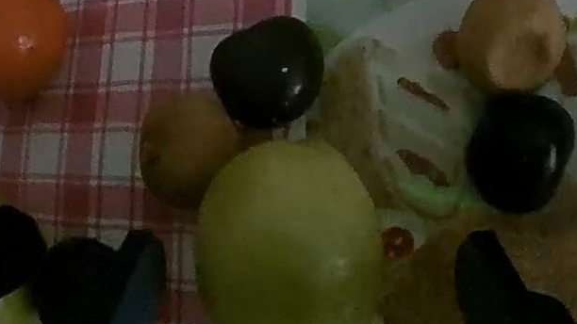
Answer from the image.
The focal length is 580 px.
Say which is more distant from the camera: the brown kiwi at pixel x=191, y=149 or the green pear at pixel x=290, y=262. the brown kiwi
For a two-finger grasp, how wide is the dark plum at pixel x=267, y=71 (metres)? 0.027 m
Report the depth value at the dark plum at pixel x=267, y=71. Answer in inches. 5.2 in
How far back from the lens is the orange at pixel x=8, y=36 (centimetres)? 14.2 cm
